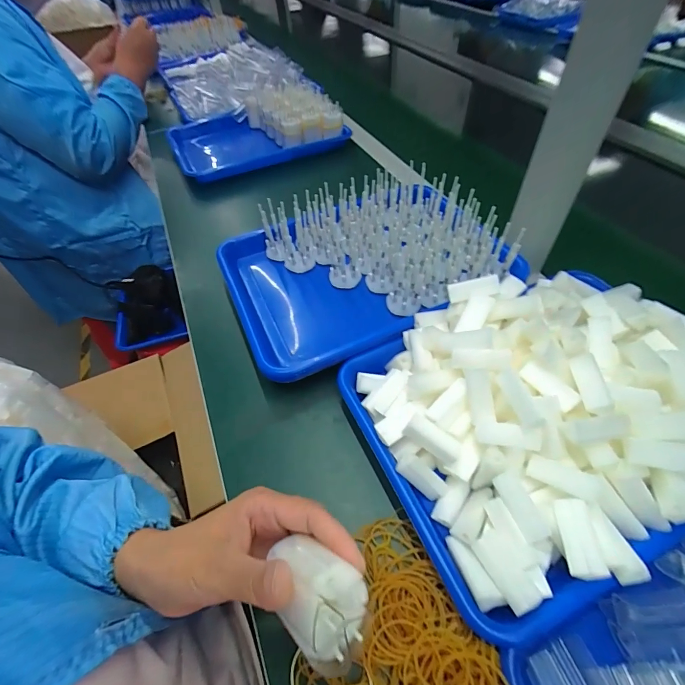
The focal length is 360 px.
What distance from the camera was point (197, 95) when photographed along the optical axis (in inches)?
33.17

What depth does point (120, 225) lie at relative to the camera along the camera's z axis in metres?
0.91

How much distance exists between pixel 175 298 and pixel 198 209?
206 mm

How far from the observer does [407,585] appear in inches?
10.21

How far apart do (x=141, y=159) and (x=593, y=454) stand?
1.27m

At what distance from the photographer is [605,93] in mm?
329

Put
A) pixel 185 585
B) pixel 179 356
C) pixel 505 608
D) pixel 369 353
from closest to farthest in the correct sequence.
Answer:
pixel 185 585
pixel 505 608
pixel 369 353
pixel 179 356

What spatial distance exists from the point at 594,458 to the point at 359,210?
0.37 metres

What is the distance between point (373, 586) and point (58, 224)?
3.352ft

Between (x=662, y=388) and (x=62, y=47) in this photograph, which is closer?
(x=662, y=388)

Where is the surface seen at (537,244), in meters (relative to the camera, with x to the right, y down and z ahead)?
(0.241, -0.120, 0.446)

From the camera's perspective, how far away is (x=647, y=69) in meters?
1.10

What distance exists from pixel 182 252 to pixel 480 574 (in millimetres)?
906

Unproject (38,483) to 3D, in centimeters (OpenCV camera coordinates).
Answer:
(-24.2, 11.3, 28.9)

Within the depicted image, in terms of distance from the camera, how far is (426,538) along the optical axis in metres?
0.27

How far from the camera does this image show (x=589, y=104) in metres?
0.34

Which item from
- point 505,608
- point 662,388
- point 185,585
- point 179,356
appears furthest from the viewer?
point 179,356

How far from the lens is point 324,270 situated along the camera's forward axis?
0.47m

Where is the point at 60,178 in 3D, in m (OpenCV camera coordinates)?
(-0.632, -0.367, 0.813)

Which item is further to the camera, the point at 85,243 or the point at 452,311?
the point at 85,243

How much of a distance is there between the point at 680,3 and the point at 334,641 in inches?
71.17

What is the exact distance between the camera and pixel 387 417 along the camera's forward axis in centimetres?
31.0

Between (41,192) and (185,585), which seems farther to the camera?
(41,192)
